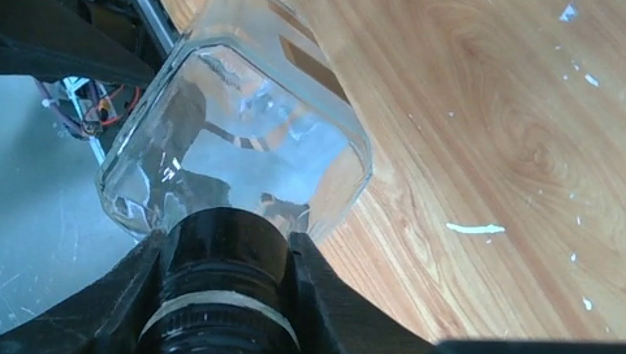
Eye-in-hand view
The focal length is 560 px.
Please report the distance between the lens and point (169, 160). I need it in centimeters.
16.4 centimeters

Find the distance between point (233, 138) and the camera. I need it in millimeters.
167 millimeters

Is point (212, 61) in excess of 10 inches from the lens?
no

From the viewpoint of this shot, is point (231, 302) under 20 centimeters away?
yes

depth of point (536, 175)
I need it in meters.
0.344 meters

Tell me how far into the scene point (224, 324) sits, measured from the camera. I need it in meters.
0.095 meters

